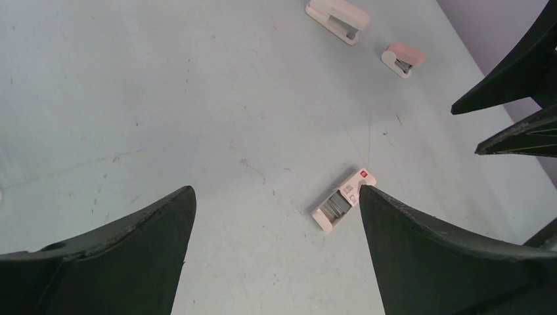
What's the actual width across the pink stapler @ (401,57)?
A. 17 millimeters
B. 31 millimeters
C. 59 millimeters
C.
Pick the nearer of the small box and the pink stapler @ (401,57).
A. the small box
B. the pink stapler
A.
